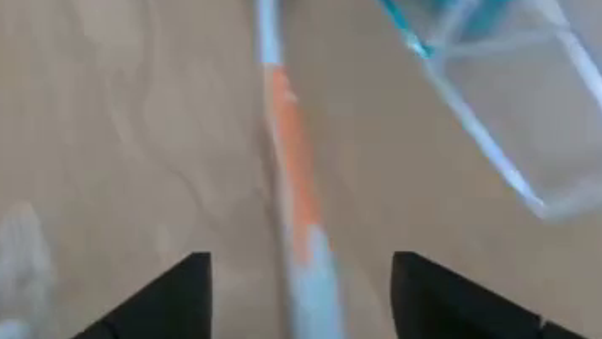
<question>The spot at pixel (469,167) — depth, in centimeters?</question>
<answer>16.2 centimeters.</answer>
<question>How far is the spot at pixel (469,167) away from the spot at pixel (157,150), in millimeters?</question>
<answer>89 millimeters.</answer>
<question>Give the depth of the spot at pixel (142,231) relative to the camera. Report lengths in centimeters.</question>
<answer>13.2 centimeters.</answer>
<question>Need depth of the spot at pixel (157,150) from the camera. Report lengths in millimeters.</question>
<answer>143 millimeters.</answer>
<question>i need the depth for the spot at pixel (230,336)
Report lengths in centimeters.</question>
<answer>12.4 centimeters.</answer>
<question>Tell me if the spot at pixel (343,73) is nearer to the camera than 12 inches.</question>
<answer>Yes.</answer>
